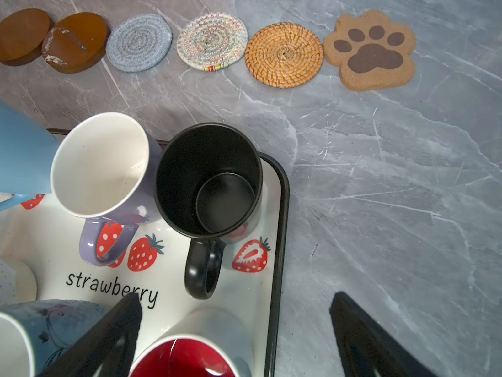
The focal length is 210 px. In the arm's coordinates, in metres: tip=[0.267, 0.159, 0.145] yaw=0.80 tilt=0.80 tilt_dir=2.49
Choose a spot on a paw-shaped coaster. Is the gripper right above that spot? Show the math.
Paw-shaped coaster: at (370, 46)
Where the gripper would land: (252, 278)
Gap right in the image ≈ 0.165 m
Gap up in the image ≈ 0.271 m
Image right, in the arm's axes = (cos(yaw), sin(yaw)) = (cos(0.80), sin(0.80)) = (0.697, 0.717)
Image up, in the arm's axes = (-sin(yaw), cos(yaw)) = (-0.717, 0.697)
Move = gap right × image right + gap up × image up = 0.165 × (0.697, 0.717) + 0.271 × (-0.717, 0.697) = (-0.079, 0.307) m
Target = tip + move = (0.267, 0.159) + (-0.079, 0.307) = (0.188, 0.466) m
Distance to move = √((-0.079)² + 0.307²) = 0.317 m
Lined up (within 0.02 m)? 0.317 ≥ 0.02, so no
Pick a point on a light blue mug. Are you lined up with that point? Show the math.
Light blue mug: at (0, 150)
Where the gripper would land: (252, 278)
Gap right in the image ≈ -0.219 m
Gap up in the image ≈ 0.105 m
Image right, in the arm's axes = (cos(yaw), sin(yaw)) = (cos(0.80), sin(0.80)) = (0.697, 0.717)
Image up, in the arm's axes = (-sin(yaw), cos(yaw)) = (-0.717, 0.697)
Move = gap right × image right + gap up × image up = -0.219 × (0.697, 0.717) + 0.105 × (-0.717, 0.697) = (-0.228, -0.084) m
Target = tip + move = (0.267, 0.159) + (-0.228, -0.084) = (0.039, 0.075) m
Distance to move = √((-0.228)² + (-0.084)²) = 0.243 m
Lined up (within 0.02 m)? 0.243 ≥ 0.02, so no
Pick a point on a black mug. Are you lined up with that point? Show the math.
Black mug: at (209, 173)
Where the gripper would land: (252, 278)
Gap right in the image ≈ -0.044 m
Gap up in the image ≈ 0.103 m
Image right, in the arm's axes = (cos(yaw), sin(yaw)) = (cos(0.80), sin(0.80)) = (0.697, 0.717)
Image up, in the arm's axes = (-sin(yaw), cos(yaw)) = (-0.717, 0.697)
Move = gap right × image right + gap up × image up = -0.044 × (0.697, 0.717) + 0.103 × (-0.717, 0.697) = (-0.105, 0.040) m
Target = tip + move = (0.267, 0.159) + (-0.105, 0.040) = (0.162, 0.199) m
Distance to move = √((-0.105)² + 0.040²) = 0.112 m
Lined up (within 0.02 m)? 0.112 ≥ 0.02, so no
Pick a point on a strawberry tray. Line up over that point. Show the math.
Strawberry tray: at (33, 233)
Where the gripper would land: (252, 278)
Gap right in the image ≈ -0.263 m
Gap up in the image ≈ 0.046 m
Image right, in the arm's axes = (cos(yaw), sin(yaw)) = (cos(0.80), sin(0.80)) = (0.697, 0.717)
Image up, in the arm's axes = (-sin(yaw), cos(yaw)) = (-0.717, 0.697)
Move = gap right × image right + gap up × image up = -0.263 × (0.697, 0.717) + 0.046 × (-0.717, 0.697) = (-0.216, -0.157) m
Target = tip + move = (0.267, 0.159) + (-0.216, -0.157) = (0.051, 0.002) m
Distance to move = √((-0.216)² + (-0.157)²) = 0.267 m
Lined up before moving (within 0.02 m)? 0.267 ≥ 0.02, so no
